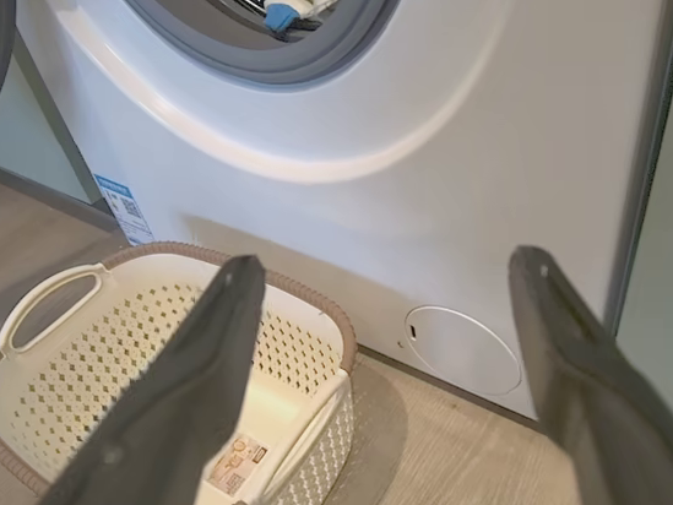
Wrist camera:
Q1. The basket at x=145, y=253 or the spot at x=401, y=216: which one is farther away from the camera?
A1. the basket at x=145, y=253

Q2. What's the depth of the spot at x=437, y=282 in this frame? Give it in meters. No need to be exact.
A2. 0.46 m

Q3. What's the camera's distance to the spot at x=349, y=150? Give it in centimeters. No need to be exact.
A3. 44 cm

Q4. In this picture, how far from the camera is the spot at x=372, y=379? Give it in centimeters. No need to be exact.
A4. 61 cm

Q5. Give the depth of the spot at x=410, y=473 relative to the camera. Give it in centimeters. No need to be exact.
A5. 53 cm

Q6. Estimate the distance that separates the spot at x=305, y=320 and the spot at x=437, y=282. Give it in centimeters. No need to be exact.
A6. 13 cm

